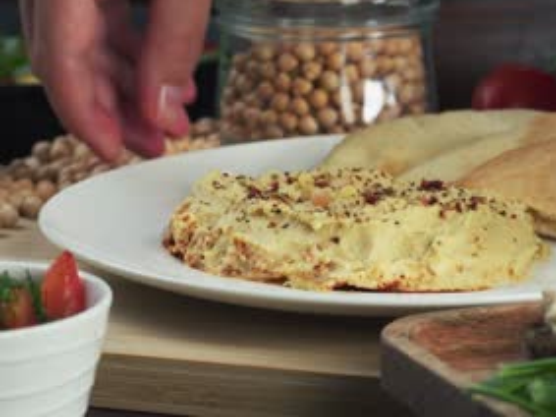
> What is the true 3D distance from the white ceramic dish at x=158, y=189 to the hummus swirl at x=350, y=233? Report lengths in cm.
15.7
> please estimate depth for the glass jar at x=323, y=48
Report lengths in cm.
138.6
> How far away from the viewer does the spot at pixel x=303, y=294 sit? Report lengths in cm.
108.0
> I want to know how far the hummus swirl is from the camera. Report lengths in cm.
110.8
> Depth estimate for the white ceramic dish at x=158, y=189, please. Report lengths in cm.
124.0
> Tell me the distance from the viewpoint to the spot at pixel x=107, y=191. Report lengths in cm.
122.8
